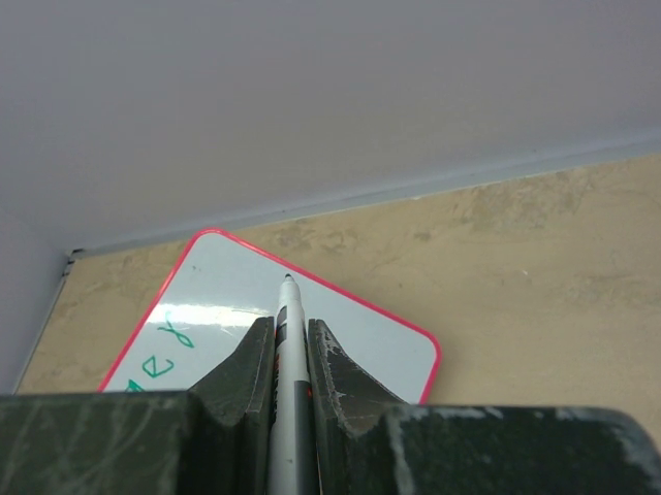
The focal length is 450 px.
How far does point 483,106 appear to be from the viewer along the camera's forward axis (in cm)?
56.1

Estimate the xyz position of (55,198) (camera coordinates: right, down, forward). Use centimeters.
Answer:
(-50.0, -8.9, 77.8)

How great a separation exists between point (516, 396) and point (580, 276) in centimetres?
15.4

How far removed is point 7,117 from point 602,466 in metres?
0.796

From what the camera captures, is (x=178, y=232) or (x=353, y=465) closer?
(x=353, y=465)

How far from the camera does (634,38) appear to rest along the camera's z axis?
47.9 cm

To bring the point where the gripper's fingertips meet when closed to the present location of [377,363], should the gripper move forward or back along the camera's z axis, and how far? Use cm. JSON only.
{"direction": "forward", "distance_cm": 32.2}

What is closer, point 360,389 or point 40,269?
point 360,389

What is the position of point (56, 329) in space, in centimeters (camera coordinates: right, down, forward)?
(-50.7, 15.2, 78.8)

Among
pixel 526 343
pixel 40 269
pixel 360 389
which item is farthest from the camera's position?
pixel 40 269

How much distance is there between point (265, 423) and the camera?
8.8 centimetres

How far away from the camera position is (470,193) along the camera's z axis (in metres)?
0.626

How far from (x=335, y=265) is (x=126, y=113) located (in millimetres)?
360

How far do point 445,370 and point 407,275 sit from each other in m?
0.135

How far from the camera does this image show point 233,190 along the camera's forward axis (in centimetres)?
72.3

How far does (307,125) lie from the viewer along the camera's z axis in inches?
23.72

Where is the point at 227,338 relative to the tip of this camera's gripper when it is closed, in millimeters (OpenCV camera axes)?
(-94, 66, 308)

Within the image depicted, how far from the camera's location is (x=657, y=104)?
0.545 meters

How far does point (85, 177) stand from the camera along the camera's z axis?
2.373 ft

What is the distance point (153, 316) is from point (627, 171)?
22.63 inches

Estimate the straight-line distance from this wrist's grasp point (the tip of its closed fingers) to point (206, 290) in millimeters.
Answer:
345

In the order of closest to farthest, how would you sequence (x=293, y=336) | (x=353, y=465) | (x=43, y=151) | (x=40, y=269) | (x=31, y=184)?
1. (x=353, y=465)
2. (x=293, y=336)
3. (x=43, y=151)
4. (x=31, y=184)
5. (x=40, y=269)

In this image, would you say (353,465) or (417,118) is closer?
(353,465)

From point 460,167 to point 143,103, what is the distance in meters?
0.444

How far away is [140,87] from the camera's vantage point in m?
0.567

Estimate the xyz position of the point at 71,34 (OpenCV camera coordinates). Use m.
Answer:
(-0.306, -0.252, 0.509)

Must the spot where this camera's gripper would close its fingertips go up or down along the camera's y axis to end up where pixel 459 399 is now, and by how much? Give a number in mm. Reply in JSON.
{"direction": "down", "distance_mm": 134}
